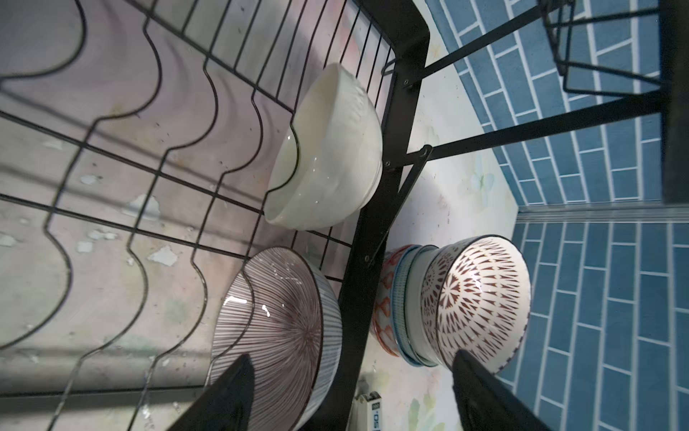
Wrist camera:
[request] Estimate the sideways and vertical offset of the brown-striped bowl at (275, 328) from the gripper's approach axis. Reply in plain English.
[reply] The in-plane displacement from the gripper axis to the brown-striped bowl at (275, 328) amounts to 2.3 inches left and 2.8 inches down.
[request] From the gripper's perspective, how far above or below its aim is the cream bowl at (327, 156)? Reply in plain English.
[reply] Estimate: 2.3 inches up.
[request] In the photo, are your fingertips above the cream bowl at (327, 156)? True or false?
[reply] False.
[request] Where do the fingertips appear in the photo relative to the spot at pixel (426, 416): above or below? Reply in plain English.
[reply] In the photo, the fingertips are above the spot at pixel (426, 416).
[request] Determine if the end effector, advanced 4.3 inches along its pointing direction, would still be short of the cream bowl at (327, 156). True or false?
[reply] false
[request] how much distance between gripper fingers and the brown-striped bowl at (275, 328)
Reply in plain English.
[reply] The fingertips are 4.8 inches from the brown-striped bowl at (275, 328).
